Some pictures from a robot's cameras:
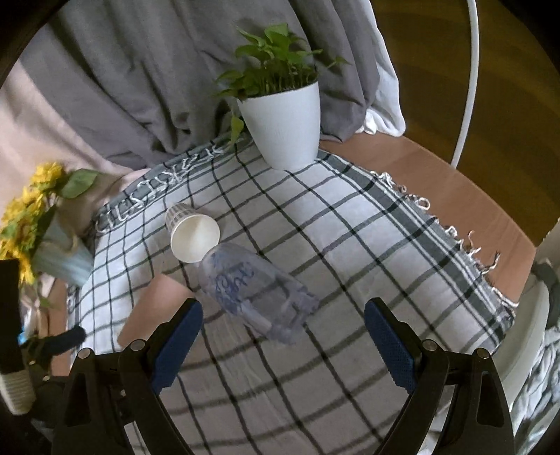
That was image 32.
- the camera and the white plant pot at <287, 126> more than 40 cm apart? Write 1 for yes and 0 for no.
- 0
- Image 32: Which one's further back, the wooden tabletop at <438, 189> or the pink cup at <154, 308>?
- the wooden tabletop
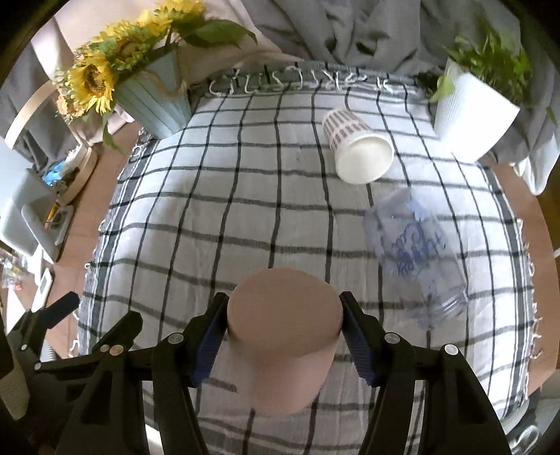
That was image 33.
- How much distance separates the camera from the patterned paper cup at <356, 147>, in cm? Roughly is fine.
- 20 cm
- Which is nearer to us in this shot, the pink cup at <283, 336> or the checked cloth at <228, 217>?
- the pink cup
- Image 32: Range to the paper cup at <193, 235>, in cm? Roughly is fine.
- 27 cm
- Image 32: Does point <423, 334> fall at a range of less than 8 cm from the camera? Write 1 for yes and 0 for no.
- 0
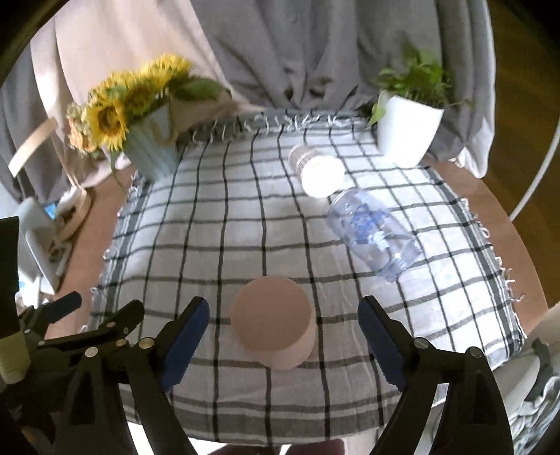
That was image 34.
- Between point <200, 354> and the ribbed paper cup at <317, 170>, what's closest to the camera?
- point <200, 354>
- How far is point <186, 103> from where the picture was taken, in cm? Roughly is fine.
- 39 cm
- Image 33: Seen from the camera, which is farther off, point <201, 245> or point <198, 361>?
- point <201, 245>
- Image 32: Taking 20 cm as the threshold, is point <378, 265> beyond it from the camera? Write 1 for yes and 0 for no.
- 1
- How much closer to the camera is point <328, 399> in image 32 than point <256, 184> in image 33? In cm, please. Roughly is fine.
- 9 cm
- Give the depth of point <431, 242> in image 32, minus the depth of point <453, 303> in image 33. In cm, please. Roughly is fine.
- 11 cm
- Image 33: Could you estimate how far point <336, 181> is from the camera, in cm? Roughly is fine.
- 25 cm
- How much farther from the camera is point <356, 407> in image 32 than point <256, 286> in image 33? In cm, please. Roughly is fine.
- 5 cm
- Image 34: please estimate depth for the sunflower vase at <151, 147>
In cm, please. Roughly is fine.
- 34 cm
